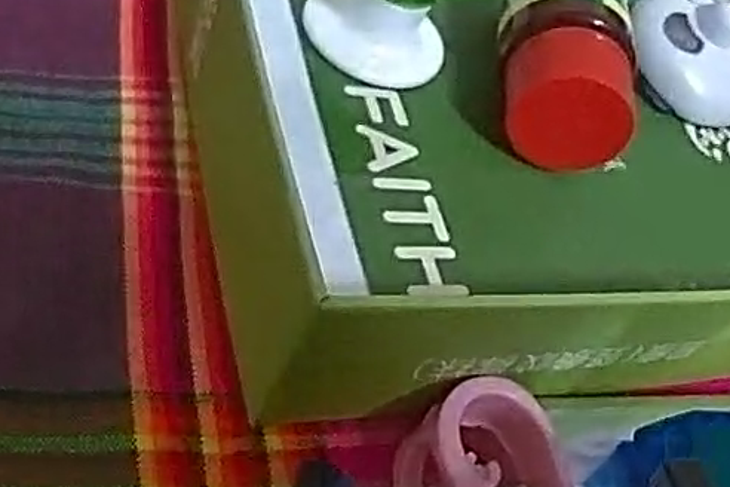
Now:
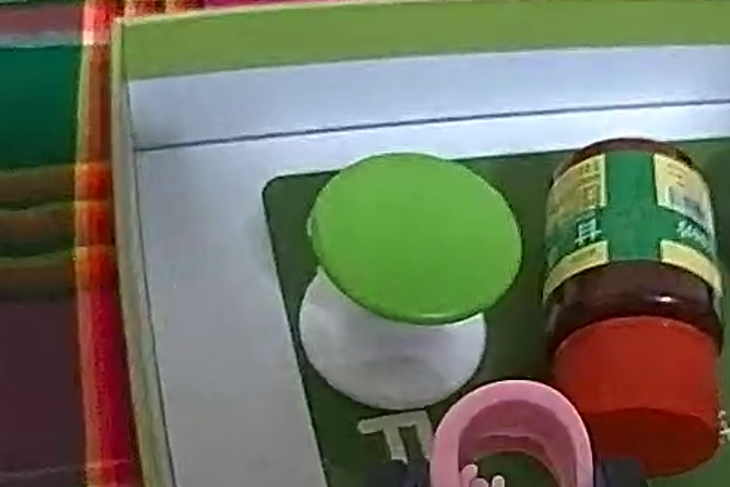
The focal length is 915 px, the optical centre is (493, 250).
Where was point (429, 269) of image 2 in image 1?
out of view
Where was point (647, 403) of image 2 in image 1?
[583, 78]
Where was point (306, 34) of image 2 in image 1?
out of view
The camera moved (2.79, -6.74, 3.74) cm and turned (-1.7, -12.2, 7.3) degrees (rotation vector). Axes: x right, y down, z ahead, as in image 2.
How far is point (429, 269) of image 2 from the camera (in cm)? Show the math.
Same point in image 1: out of view, so can't triangulate
Depth ~ 13.9 cm
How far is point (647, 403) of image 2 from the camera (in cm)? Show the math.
Same point in image 1: (583, 78)
Lens distortion: small
Corrected for the turn = (583, 78) rotated by (1.7, 12.2, -7.3) degrees = (762, 18)
Shift in y = 18 - 403 = -385 px
Pixels from centre = 18 - 250 = -232 px
Depth = (focal length * move down - pixels from centre * move ahead) / shift = (915 * (-6.74) - (-232) * 3.74) / (-385) = (-6167.1 - (-867.68)) / (-385) = -5299.42 / (-385) = 13.8 cm
